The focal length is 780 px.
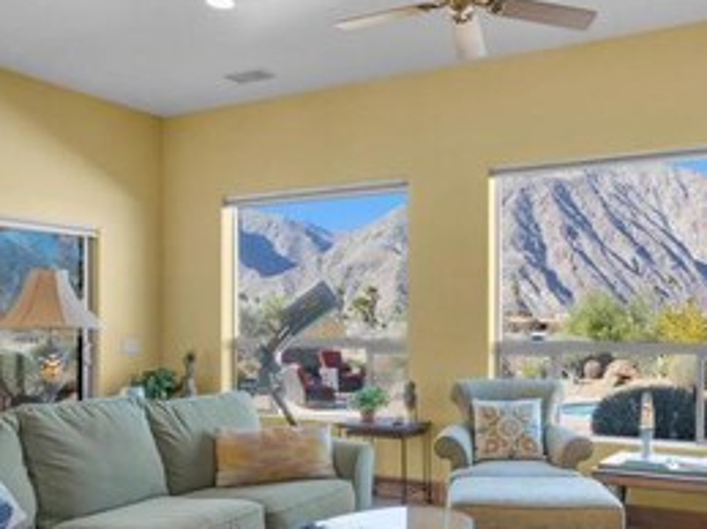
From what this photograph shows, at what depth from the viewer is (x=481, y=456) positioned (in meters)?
4.24

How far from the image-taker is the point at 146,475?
136 inches

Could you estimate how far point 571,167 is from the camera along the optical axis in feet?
16.7

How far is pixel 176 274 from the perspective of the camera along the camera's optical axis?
6.88 metres

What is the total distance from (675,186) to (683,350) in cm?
103

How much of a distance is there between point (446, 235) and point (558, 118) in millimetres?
1067

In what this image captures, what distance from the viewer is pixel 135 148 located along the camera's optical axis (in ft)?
22.5

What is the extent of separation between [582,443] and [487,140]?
2230 millimetres

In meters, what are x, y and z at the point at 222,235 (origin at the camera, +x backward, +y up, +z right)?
(-6.64, 0.20, -1.05)

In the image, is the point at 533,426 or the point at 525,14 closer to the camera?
the point at 525,14

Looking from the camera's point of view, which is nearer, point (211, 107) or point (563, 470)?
point (563, 470)

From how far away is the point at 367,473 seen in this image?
388 cm

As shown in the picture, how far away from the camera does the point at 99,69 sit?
5873mm

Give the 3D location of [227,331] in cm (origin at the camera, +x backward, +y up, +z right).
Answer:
(-661, -59, -102)

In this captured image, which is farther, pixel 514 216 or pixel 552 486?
pixel 514 216

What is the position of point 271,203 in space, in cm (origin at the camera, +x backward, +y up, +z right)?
(-648, 46, -63)

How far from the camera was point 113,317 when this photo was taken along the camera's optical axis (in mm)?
6541

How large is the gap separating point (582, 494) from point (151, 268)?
15.0 feet

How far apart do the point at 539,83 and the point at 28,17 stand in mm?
3096

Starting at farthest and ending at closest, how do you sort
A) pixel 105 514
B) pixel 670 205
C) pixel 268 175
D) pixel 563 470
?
1. pixel 268 175
2. pixel 670 205
3. pixel 563 470
4. pixel 105 514

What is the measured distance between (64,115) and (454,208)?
10.0ft

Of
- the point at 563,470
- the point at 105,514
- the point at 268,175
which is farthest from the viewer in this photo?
the point at 268,175

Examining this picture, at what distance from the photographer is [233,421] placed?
4.04 metres
